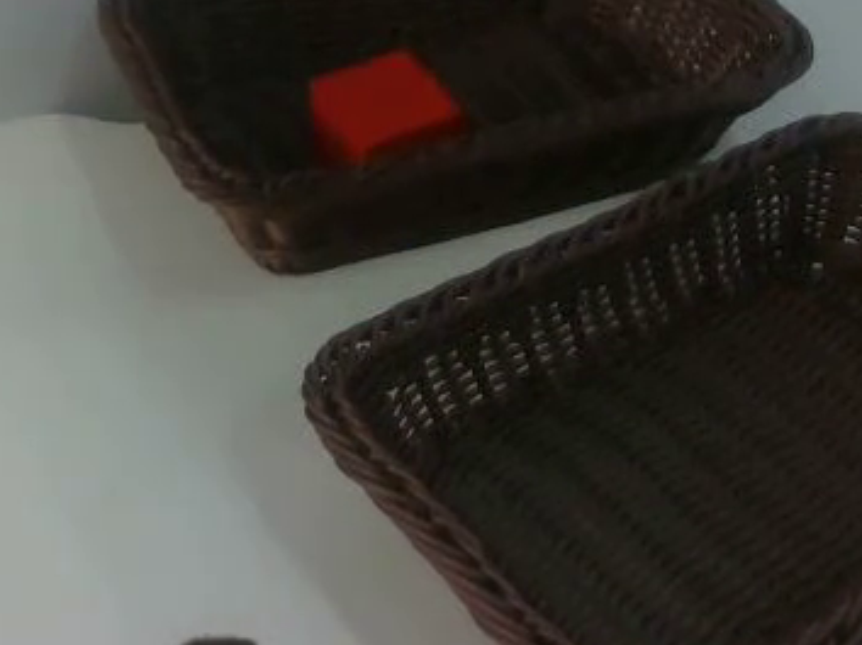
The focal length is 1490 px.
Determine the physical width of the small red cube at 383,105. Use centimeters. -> 5.6 centimeters.
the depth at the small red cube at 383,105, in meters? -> 0.638 meters.
